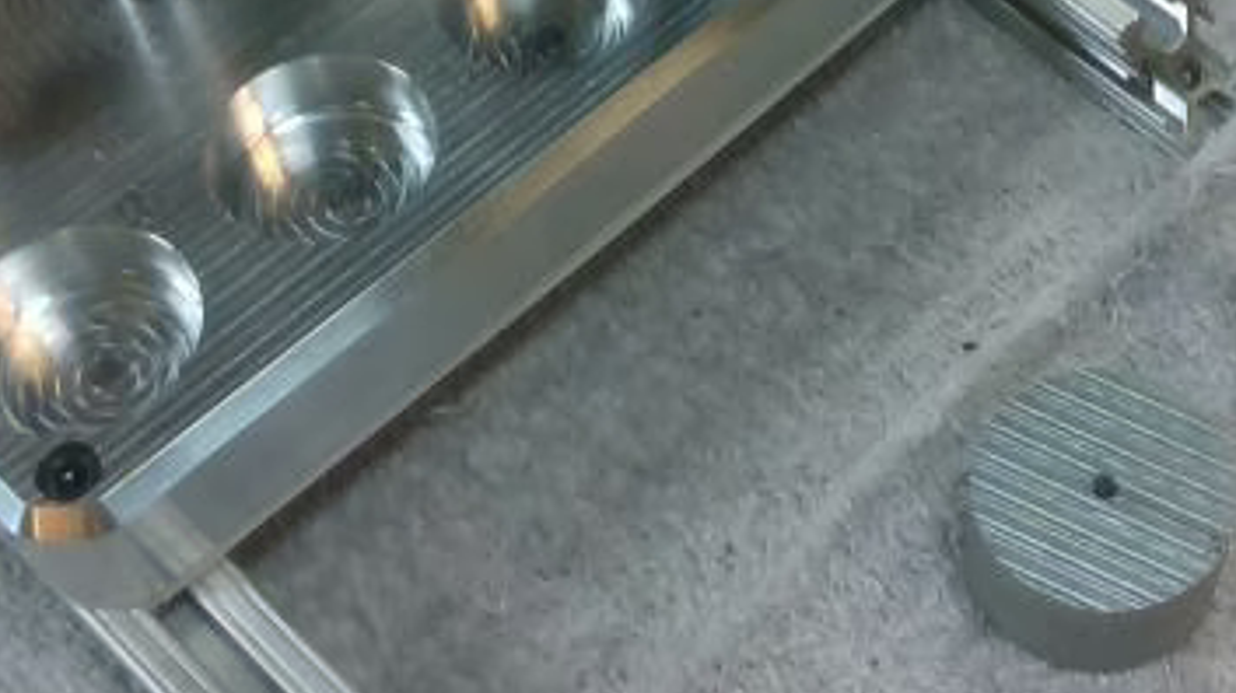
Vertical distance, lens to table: 38 centimetres
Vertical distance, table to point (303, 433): 4 centimetres
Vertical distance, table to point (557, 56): 6 centimetres
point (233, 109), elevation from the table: 6 centimetres
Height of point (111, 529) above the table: 5 centimetres
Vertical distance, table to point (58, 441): 6 centimetres
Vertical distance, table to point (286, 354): 6 centimetres
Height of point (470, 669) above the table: 0 centimetres
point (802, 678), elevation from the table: 0 centimetres
